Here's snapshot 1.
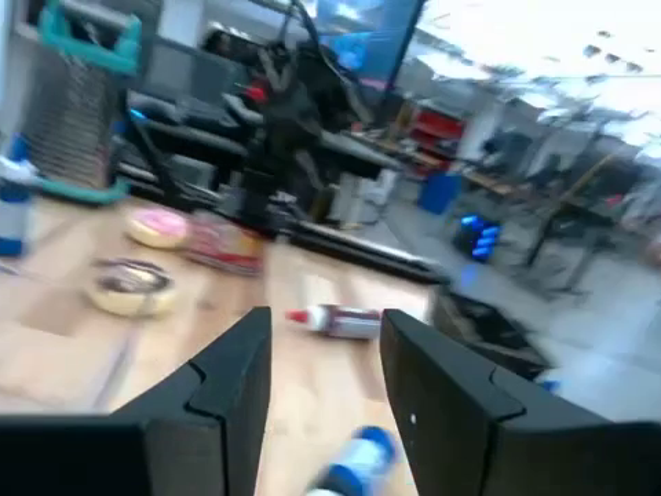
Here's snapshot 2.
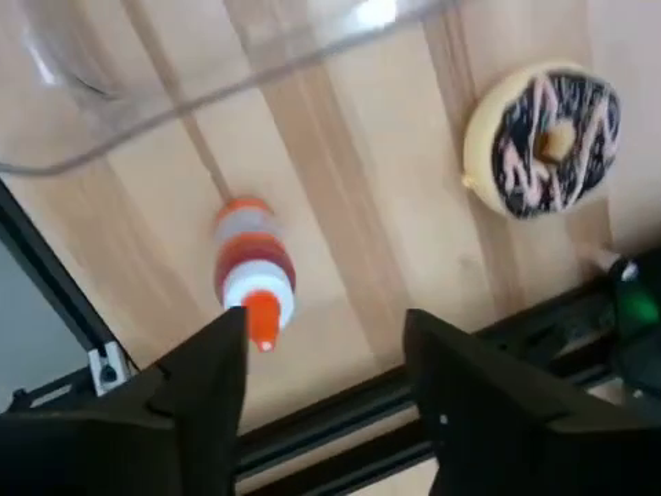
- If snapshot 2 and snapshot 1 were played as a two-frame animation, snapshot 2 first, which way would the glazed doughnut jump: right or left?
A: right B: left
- B
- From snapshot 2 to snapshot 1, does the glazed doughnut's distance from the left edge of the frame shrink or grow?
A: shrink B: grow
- A
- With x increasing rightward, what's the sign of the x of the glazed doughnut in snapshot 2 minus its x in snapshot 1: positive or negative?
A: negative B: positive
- B
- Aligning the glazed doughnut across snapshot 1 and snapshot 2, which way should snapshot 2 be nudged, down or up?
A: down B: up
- A
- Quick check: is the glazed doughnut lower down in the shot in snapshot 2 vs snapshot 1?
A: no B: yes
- A
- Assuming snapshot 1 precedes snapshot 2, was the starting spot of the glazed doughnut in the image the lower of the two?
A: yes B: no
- A
